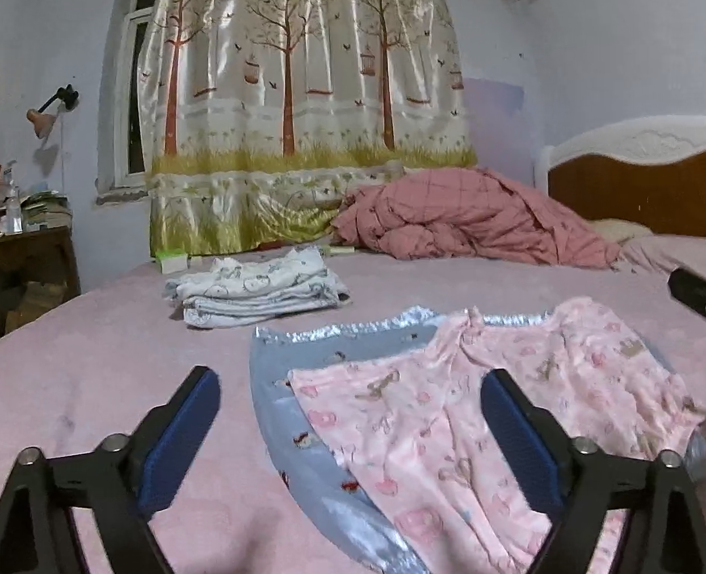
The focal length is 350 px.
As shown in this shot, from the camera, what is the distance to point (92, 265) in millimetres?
1287

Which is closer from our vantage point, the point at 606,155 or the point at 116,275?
the point at 606,155

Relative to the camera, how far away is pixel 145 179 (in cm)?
122.4

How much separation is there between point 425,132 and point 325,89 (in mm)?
484

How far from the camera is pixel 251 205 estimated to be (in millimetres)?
1327

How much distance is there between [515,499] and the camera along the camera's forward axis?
0.185 metres

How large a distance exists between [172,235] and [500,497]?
1324 millimetres

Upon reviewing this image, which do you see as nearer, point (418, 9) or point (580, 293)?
point (580, 293)

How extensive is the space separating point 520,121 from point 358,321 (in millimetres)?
1599

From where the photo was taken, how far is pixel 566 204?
1.422 meters

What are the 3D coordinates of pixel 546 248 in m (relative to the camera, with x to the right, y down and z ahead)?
(0.586, -0.110, 0.931)

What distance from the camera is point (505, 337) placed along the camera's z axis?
46.1 centimetres

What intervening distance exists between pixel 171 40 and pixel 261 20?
41.6cm

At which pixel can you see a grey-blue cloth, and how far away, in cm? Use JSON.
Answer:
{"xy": [314, 467], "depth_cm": 23.8}

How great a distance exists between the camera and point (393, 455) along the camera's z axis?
0.768 ft

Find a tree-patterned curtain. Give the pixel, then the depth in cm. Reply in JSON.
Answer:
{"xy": [304, 93], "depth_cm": 128.3}

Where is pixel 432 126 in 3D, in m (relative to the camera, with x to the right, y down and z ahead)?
(0.362, -0.722, 1.433)

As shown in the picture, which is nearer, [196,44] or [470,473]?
[470,473]

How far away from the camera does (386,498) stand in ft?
0.647

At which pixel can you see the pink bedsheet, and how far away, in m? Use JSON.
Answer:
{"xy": [65, 406], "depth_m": 0.283}
